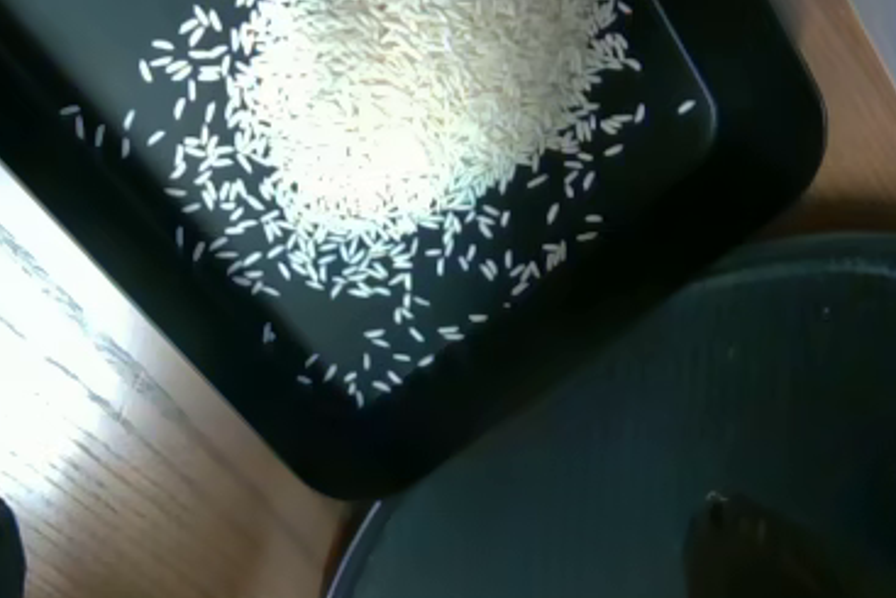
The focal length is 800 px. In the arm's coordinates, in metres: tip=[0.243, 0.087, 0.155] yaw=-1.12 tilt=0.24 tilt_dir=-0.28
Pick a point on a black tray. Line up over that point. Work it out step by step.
Black tray: pixel (13, 54)
Spot straight below the gripper: (275, 216)
Gap right in the image ≈ -0.075 m
Gap up in the image ≈ 0.051 m
Image right, in the arm's axes = (cos(yaw), sin(yaw)) = (cos(-1.12), sin(-1.12)) = (0.436, -0.900)
Image up, in the arm's axes = (-sin(yaw), cos(yaw)) = (0.900, 0.436)
Move = gap right × image right + gap up × image up = -0.075 × (0.436, -0.900) + 0.051 × (0.900, 0.436) = (0.013, 0.090) m
Goal = tip + move = (0.243, 0.087) + (0.013, 0.090) = (0.256, 0.177) m
Distance to move = √(0.013² + 0.090²) = 0.091 m
Lined up to begin with (within 0.02 m)? 0.091 ≥ 0.02, so no
